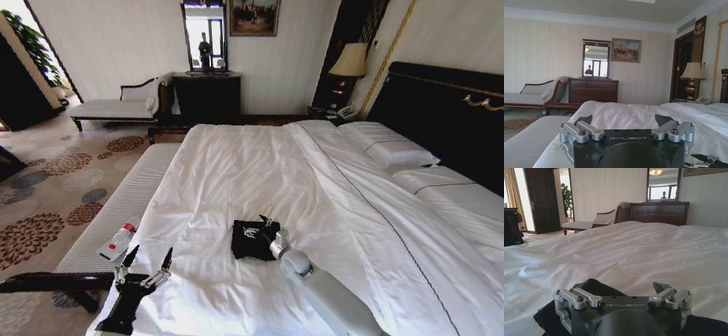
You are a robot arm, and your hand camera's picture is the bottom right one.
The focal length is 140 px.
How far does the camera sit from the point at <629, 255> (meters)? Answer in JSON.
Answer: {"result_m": 0.49}
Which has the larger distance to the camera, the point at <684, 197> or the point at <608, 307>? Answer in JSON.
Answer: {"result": "point at <684, 197>"}
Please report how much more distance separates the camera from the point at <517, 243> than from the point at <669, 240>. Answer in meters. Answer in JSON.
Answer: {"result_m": 2.21}
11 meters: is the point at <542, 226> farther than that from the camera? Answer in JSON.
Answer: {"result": false}
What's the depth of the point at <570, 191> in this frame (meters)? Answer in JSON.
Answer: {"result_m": 4.26}
